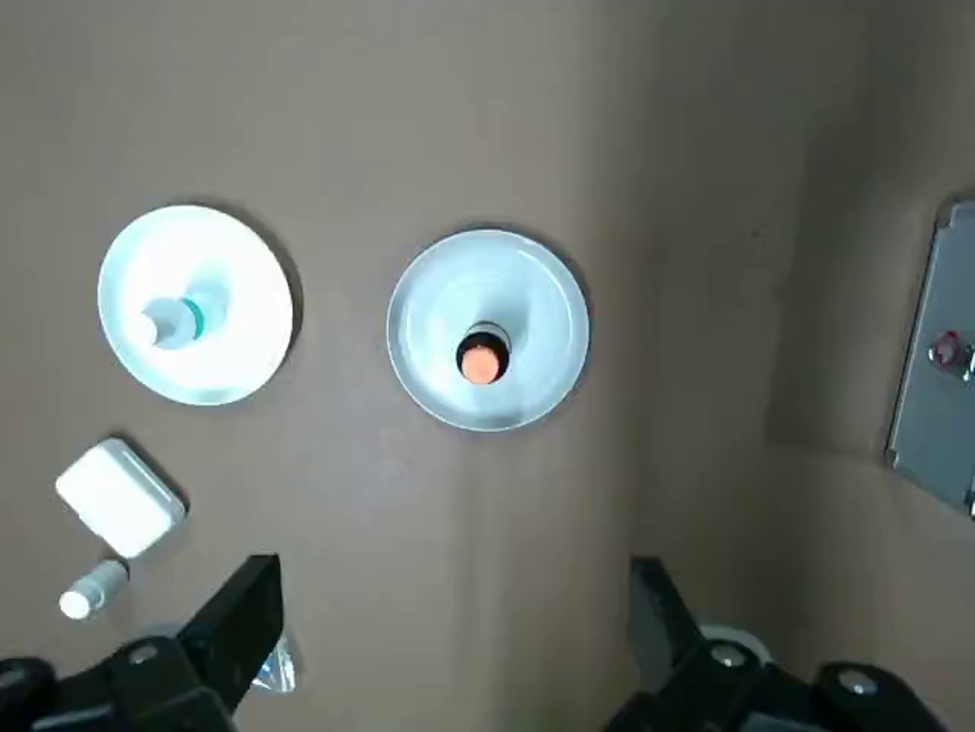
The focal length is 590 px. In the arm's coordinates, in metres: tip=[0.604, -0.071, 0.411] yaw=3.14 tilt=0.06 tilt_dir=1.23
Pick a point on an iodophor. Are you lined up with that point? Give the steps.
Iodophor: pixel (483, 362)
Where the gripper would land: (494, 367)
Gap right in the picture ~ -0.008 m
Gap up in the picture ~ 0.003 m
Picture right, in the arm's axes = (cos(yaw), sin(yaw)) = (cos(3.14), sin(3.14)) = (-1.000, 0.002)
Picture up, in the arm's axes = (-sin(yaw), cos(yaw)) = (-0.002, -1.000)
Move = gap right * picture right + gap up * picture up = -0.008 * (-1.000, 0.002) + 0.003 * (-0.002, -1.000) = (0.008, -0.003) m
New position = tip + move = (0.604, -0.071) + (0.008, -0.003) = (0.612, -0.074) m
Distance to move = sqrt(0.008**2 + (-0.003)**2) = 0.009 m
Lined up (within 0.02 m)? 0.009 < 0.02, so yes
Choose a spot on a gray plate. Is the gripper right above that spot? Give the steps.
Gray plate: pixel (422, 383)
Where the gripper would land: (494, 367)
Gap right in the picture ~ -0.071 m
Gap up in the picture ~ -0.032 m
Picture right, in the arm's axes = (cos(yaw), sin(yaw)) = (cos(3.14), sin(3.14)) = (-1.000, 0.002)
Picture up, in the arm's axes = (-sin(yaw), cos(yaw)) = (-0.002, -1.000)
Move = gap right * picture right + gap up * picture up = -0.071 * (-1.000, 0.002) + (-0.032) * (-0.002, -1.000) = (0.071, 0.032) m
New position = tip + move = (0.604, -0.071) + (0.071, 0.032) = (0.675, -0.039) m
Distance to move = sqrt(0.071**2 + 0.032**2) = 0.078 m
Lined up (within 0.02 m)? 0.078 >= 0.02, so no
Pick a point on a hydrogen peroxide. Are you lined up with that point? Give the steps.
Hydrogen peroxide: pixel (172, 324)
Where the gripper would land: (494, 367)
Gap right in the picture ~ -0.277 m
Gap up in the picture ~ 0.031 m
Picture right, in the arm's axes = (cos(yaw), sin(yaw)) = (cos(3.14), sin(3.14)) = (-1.000, 0.002)
Picture up, in the arm's axes = (-sin(yaw), cos(yaw)) = (-0.002, -1.000)
Move = gap right * picture right + gap up * picture up = -0.277 * (-1.000, 0.002) + 0.031 * (-0.002, -1.000) = (0.277, -0.032) m
New position = tip + move = (0.604, -0.071) + (0.277, -0.032) = (0.881, -0.103) m
Distance to move = sqrt(0.277**2 + (-0.032)**2) = 0.279 m
Lined up (within 0.02 m)? 0.279 >= 0.02, so no
